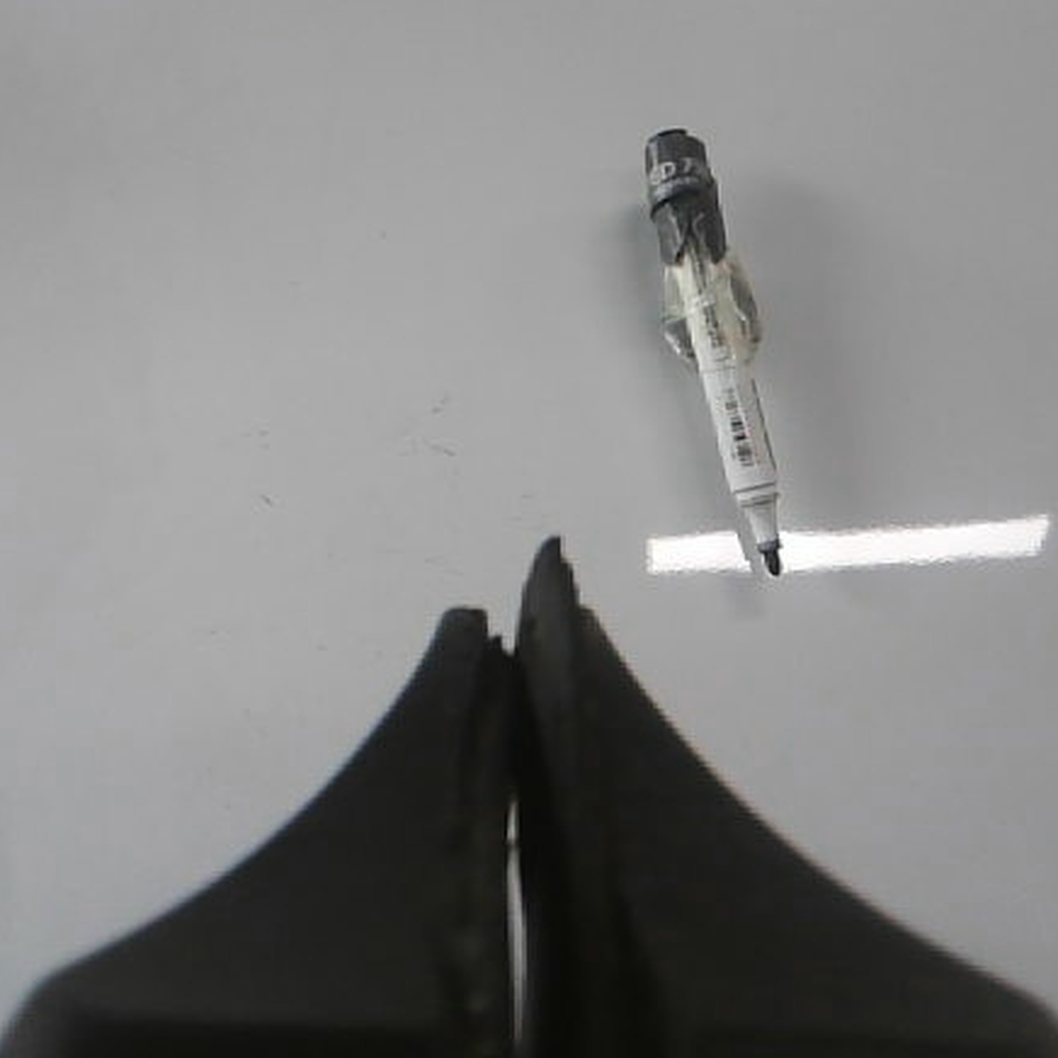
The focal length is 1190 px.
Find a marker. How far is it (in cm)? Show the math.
Location: (712, 328)
Opposite edges: (657, 135), (780, 567)
Apparent span = √((780 − 657)² + (567 − 135)²) = 449 px
True span ≈ 13.5 cm
Depth = focal length × true span ÷ apparent span = 1190 × 13.5 ÷ 449 = 35.8 cm
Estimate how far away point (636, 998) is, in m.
0.064
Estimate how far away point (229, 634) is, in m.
0.369
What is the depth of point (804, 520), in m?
0.368
